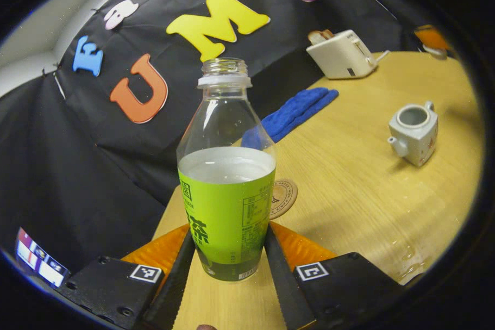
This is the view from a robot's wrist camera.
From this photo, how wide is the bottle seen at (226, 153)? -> 53 mm.
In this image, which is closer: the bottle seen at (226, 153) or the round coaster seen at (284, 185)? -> The bottle.
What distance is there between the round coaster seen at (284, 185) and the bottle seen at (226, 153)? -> 236 mm.
